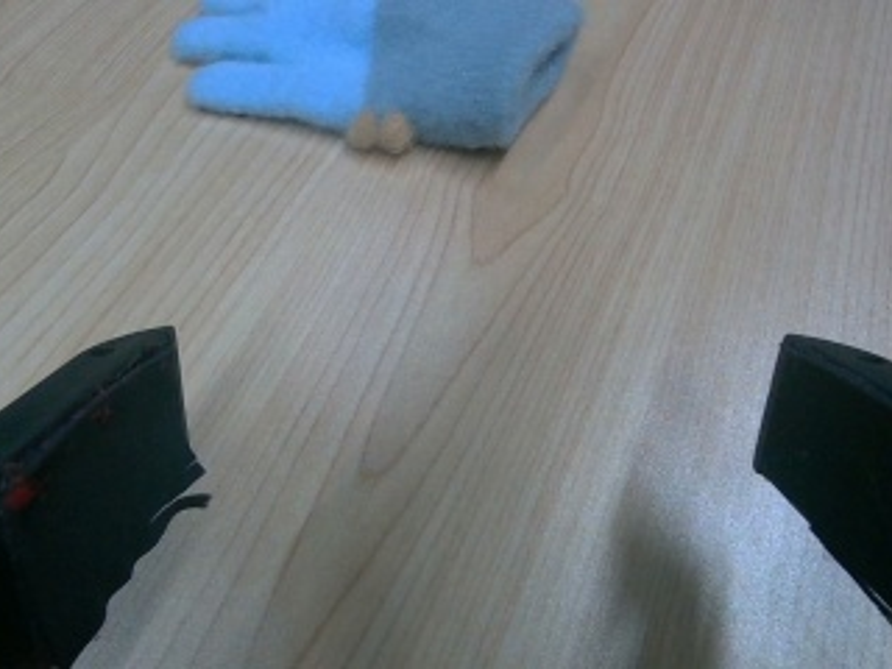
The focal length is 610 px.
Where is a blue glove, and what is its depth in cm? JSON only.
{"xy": [397, 73], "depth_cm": 16.7}
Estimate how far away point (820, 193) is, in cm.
15.3
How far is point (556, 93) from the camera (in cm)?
18.0
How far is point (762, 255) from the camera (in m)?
0.144
